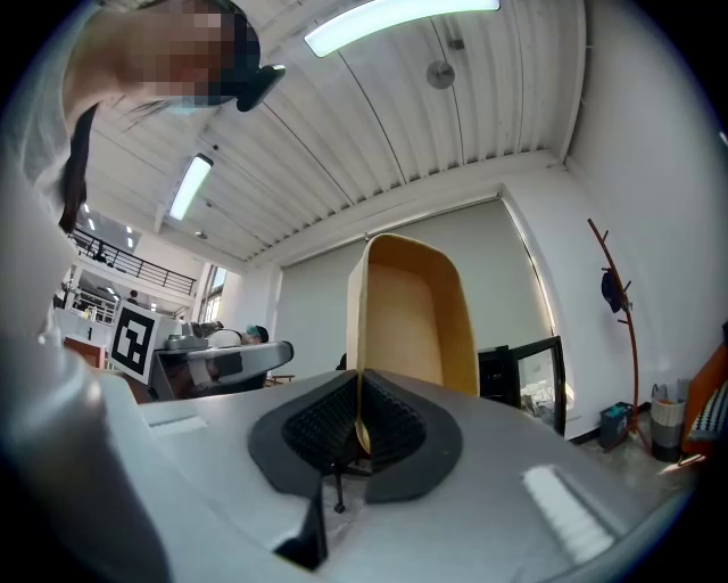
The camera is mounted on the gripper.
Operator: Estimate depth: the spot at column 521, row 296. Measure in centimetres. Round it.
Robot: 131 centimetres
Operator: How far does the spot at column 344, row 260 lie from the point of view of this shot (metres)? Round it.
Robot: 2.52 metres
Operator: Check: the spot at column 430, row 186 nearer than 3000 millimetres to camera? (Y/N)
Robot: Y
